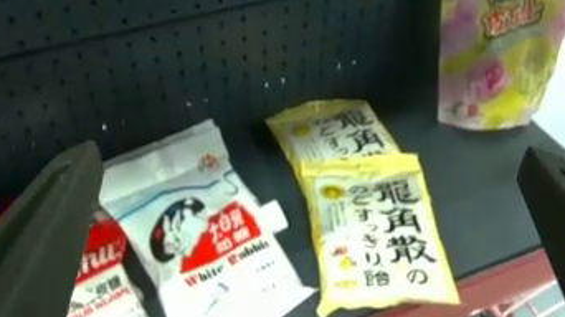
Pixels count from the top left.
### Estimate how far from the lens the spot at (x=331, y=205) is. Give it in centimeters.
It's roughly 55.7 cm from the lens.

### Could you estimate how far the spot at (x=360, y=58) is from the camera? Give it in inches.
Somewhere near 26.6 in.

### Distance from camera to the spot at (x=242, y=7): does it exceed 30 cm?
Yep

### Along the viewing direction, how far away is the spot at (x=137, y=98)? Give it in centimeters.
The camera is 58.8 cm from the spot at (x=137, y=98).

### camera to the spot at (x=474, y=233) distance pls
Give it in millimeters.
Close to 562 mm.

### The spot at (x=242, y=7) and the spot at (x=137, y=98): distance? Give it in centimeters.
That's roughly 14.8 cm.

